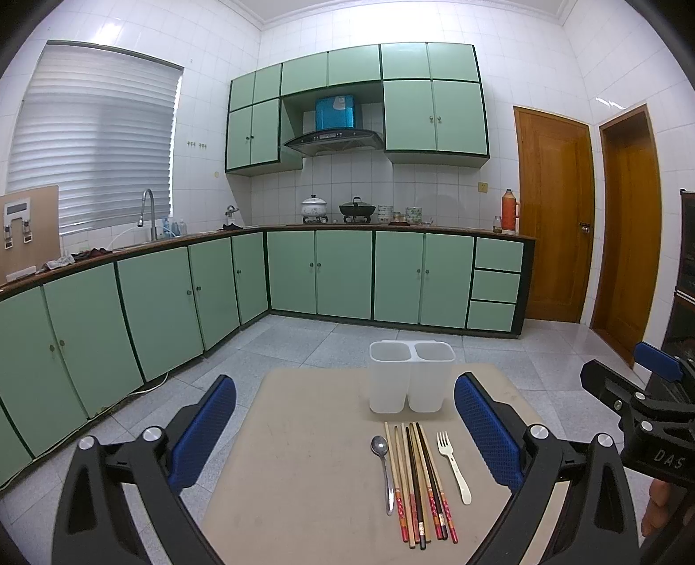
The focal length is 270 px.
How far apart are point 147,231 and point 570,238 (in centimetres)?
350.5

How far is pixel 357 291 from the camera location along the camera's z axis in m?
2.08

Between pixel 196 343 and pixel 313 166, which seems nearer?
pixel 196 343

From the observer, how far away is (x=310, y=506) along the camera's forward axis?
0.874ft

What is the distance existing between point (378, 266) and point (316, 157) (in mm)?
1315

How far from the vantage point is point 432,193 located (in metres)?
2.22

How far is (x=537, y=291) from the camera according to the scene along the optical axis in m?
2.10

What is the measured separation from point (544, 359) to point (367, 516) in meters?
1.80

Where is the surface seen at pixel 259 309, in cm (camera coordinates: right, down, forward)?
(-74.8, 22.2, 221.1)

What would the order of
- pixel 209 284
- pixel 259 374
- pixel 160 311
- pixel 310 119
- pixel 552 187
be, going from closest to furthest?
1. pixel 160 311
2. pixel 259 374
3. pixel 209 284
4. pixel 552 187
5. pixel 310 119

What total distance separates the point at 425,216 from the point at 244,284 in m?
1.62

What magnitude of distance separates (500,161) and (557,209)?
0.69 metres

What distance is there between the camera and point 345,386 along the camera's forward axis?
0.55 m

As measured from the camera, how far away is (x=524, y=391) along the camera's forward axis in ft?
3.85

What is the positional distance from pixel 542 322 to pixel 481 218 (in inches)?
44.66

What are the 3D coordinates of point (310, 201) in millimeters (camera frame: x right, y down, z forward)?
(-313, -695, 2235)

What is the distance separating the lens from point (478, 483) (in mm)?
282

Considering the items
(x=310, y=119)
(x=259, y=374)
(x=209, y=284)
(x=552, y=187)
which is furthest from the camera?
(x=310, y=119)

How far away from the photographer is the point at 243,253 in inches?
77.36

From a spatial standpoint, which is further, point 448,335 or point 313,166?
point 313,166

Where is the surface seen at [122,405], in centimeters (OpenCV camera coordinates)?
(-120.2, 63.4, 95.6)

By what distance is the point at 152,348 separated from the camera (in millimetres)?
1178

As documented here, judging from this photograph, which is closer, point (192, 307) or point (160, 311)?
point (160, 311)
